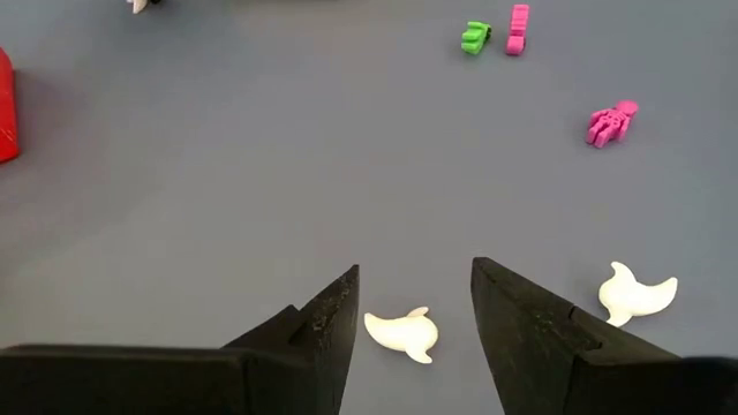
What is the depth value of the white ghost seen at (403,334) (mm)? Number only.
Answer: 149
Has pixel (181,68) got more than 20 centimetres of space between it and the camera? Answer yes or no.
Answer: yes
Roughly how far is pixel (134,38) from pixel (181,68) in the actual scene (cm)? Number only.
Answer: 7.3
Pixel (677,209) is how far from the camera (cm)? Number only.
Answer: 18.3
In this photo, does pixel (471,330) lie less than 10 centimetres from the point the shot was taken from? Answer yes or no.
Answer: no
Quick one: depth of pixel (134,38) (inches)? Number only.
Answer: 12.2
